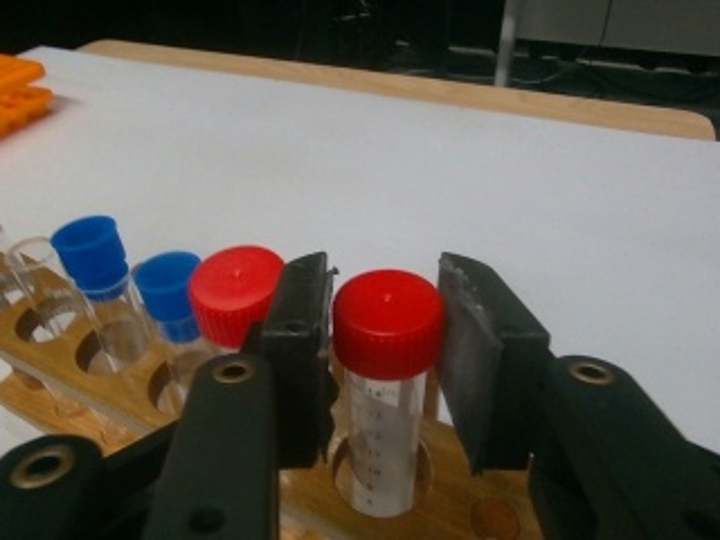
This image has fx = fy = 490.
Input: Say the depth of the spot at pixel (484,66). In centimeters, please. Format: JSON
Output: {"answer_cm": 204.0}
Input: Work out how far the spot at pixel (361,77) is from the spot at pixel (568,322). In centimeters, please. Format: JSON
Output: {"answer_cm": 39.7}
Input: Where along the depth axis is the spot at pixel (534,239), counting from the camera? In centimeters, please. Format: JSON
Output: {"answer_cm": 30.5}
